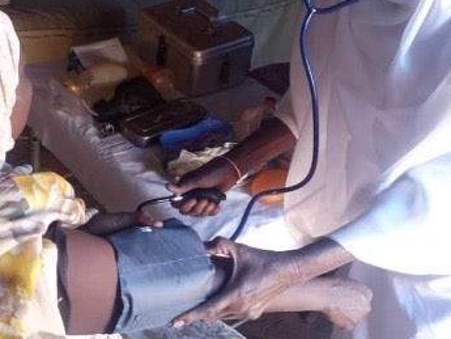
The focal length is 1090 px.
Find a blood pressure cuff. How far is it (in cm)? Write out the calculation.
Pixel: (161, 274)
Opposite edges: (113, 330), (196, 233)
Apparent size = √((196 − 113)² + (330 − 233)²) = 128 px
Actual size ≈ 20.3 cm
Distance = focal length × actual size ÷ apparent size = 1090 × 20.3 ÷ 128 = 172.9 cm
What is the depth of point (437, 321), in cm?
189.8
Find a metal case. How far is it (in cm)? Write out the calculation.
Pixel: (194, 45)
Opposite edges: (137, 18), (249, 70)
Apparent size = √((249 − 137)² + (70 − 18)²) = 123 px
Actual size ≈ 27.4 cm
Distance = focal length × actual size ÷ apparent size = 1090 × 27.4 ÷ 123 = 242.8 cm
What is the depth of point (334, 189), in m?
2.06
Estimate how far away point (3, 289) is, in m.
1.60
